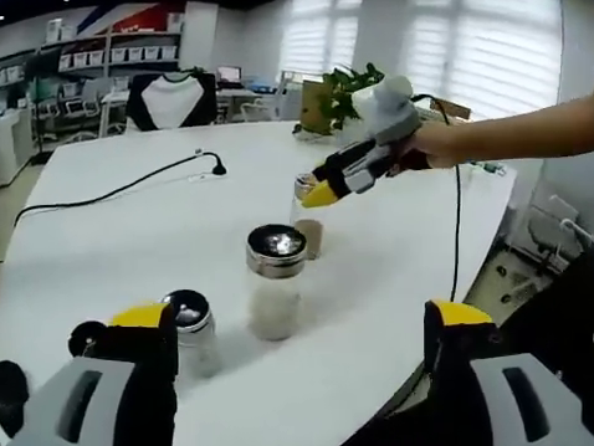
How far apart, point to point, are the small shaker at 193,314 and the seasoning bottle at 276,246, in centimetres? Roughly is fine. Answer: 9
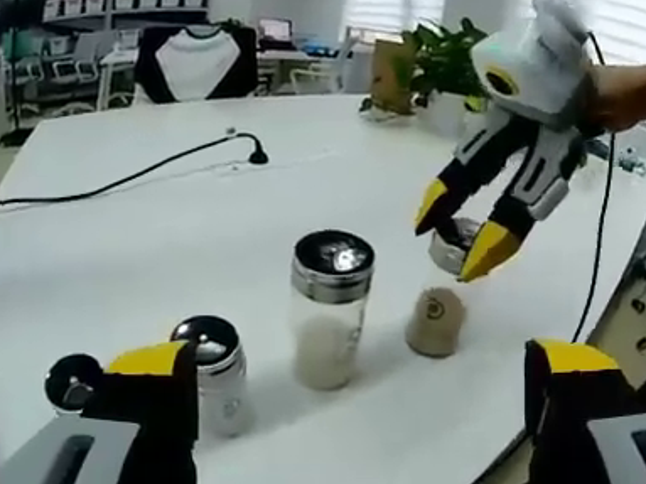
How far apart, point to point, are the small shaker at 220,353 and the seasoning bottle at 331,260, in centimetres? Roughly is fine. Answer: 9
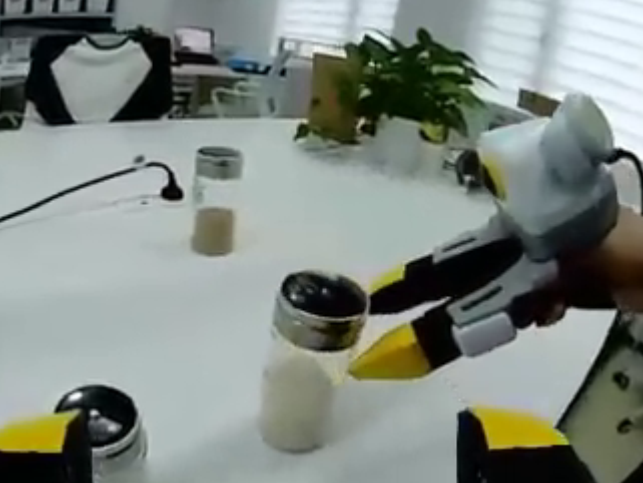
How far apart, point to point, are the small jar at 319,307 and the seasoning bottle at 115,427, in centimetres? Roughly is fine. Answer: 12
